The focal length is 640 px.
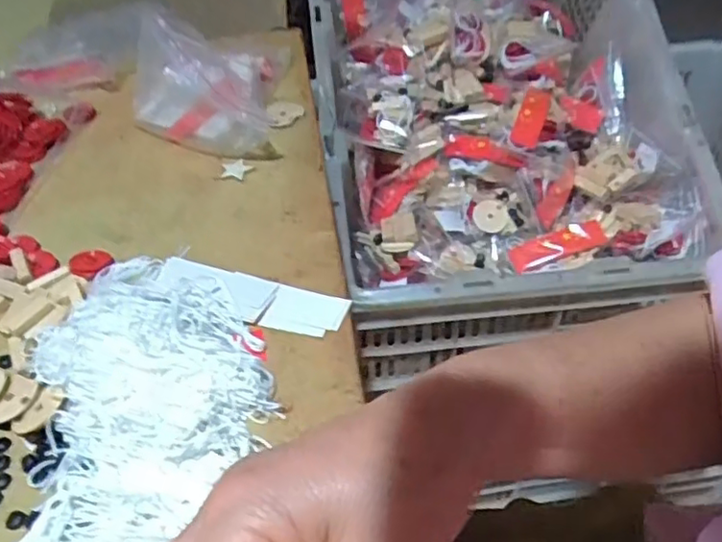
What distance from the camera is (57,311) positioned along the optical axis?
16.78 inches

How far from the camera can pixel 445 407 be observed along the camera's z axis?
0.211 m

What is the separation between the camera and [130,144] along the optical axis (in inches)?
22.26

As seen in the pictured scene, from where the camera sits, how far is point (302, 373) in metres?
0.390

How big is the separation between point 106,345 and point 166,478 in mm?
82

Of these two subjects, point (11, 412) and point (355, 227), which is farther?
point (355, 227)

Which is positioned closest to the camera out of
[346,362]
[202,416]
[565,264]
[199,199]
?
[202,416]

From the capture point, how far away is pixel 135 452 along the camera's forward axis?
34.0 cm

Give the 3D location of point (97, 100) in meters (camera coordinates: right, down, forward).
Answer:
(-0.251, -0.162, 0.607)

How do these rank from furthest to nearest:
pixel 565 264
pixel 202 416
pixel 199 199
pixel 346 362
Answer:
pixel 565 264, pixel 199 199, pixel 346 362, pixel 202 416

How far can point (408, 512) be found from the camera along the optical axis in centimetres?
18.9

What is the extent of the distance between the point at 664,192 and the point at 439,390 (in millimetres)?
487

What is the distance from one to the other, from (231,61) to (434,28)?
0.655 feet

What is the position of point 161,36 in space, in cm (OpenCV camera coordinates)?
(-15.5, -18.2, 49.6)

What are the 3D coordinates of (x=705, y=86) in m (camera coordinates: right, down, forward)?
(0.431, -0.232, 0.799)

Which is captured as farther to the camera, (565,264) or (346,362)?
(565,264)

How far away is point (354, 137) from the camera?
59.2 centimetres

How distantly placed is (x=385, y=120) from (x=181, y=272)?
26.4 cm

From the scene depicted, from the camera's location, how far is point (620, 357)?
285mm

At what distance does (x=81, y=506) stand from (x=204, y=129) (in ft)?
1.127

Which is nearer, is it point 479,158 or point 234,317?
point 234,317

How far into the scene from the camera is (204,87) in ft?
1.632

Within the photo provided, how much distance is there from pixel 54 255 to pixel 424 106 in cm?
36.0
